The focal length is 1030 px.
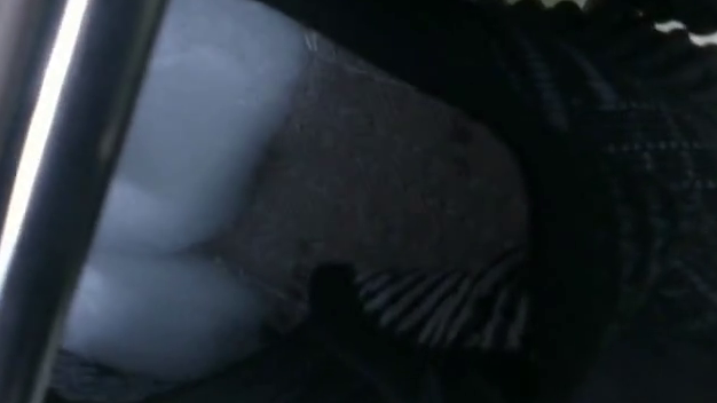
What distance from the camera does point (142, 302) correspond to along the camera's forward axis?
0.136 metres

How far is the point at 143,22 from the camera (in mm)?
70

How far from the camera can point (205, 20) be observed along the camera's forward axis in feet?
0.431

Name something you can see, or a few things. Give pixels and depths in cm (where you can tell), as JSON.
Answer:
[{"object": "shoe", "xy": [696, 230]}, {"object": "shelf bar", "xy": [9, 151], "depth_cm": 7.1}]

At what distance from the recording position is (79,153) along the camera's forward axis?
72 millimetres

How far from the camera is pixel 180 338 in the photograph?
13.9cm

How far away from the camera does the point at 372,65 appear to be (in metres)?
0.142
